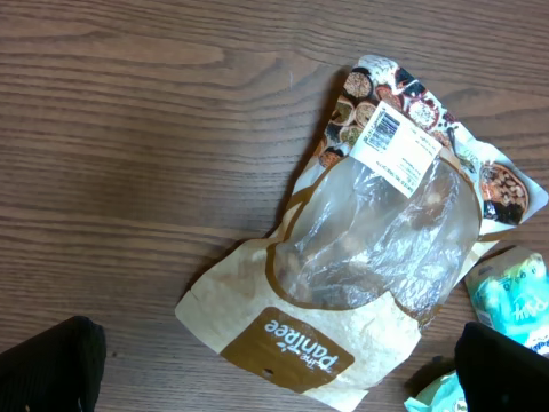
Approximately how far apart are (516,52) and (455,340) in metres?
0.222

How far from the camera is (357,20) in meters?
0.259

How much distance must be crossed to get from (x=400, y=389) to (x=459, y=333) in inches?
2.48

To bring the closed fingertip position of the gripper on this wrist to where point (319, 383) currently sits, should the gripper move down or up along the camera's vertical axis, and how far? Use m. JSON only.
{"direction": "down", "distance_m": 0.084}

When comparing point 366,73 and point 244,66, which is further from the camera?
point 244,66

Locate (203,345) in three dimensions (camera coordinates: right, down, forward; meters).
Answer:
(-0.052, 0.100, 0.267)

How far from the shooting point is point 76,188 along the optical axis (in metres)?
0.251

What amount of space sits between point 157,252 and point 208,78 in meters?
0.125

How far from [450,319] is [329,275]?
0.130 meters

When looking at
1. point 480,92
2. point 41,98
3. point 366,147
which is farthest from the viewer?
point 480,92

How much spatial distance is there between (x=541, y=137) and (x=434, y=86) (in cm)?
9.5

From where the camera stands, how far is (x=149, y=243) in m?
0.258

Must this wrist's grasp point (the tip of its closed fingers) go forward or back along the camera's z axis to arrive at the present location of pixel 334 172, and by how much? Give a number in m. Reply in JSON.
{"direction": "forward", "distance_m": 0.125}

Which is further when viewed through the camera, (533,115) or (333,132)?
(533,115)

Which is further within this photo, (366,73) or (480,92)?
(480,92)

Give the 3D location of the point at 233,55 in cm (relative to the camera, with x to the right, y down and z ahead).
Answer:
(-2.8, -10.3, 25.3)

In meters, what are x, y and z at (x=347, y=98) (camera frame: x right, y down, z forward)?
(0.045, -0.066, 0.229)

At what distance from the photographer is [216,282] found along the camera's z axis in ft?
0.828

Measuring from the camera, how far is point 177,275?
262 mm

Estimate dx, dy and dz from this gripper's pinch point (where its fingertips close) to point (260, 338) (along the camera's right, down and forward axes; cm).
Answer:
(-0.9, 4.9, 13.8)

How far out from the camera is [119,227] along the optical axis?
0.838ft

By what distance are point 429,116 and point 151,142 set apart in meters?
0.180

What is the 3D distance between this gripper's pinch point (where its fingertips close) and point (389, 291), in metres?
0.146

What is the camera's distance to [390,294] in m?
0.222

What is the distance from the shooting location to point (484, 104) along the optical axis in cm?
27.2

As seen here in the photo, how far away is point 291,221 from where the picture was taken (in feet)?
0.749

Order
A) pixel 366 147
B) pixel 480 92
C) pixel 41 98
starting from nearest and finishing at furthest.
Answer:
pixel 366 147 → pixel 41 98 → pixel 480 92
